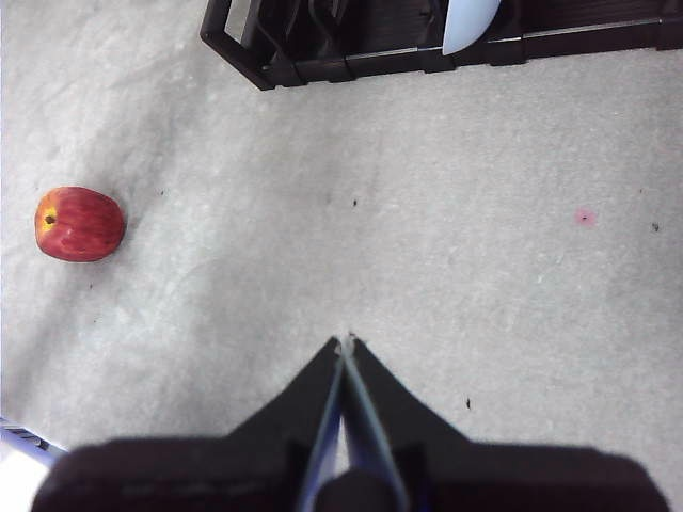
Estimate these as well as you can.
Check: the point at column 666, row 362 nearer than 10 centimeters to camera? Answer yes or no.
no
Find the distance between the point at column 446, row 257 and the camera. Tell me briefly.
About 32.8 centimeters from the camera.
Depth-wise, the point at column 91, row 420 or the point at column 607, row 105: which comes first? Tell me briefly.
The point at column 607, row 105 is closer.
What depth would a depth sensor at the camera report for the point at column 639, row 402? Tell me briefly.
26.1 centimeters from the camera.
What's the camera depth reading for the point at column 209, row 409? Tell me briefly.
Approximately 38.6 centimeters.
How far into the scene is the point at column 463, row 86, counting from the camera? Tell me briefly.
I'd say 35.3 centimeters.
